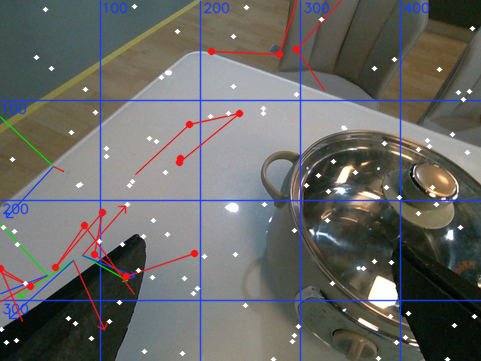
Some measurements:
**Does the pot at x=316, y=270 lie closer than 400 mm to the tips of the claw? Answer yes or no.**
yes

